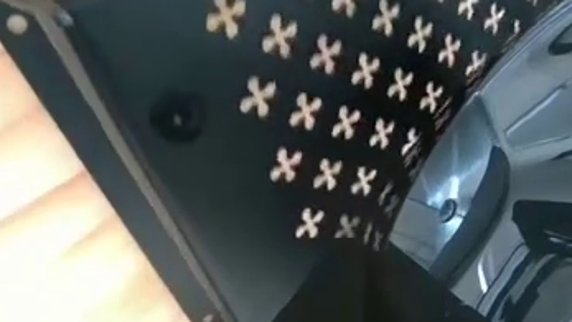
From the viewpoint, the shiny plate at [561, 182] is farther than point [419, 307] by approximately 48 millimetres.
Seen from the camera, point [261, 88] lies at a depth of 97 millimetres.
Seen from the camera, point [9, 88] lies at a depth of 199 millimetres.
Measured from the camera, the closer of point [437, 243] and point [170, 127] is point [170, 127].
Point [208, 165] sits 96 millimetres from the camera.
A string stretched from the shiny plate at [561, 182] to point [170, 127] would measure 89 millimetres.
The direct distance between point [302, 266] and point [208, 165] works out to 36 millimetres.
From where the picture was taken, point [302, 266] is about 118 millimetres away.
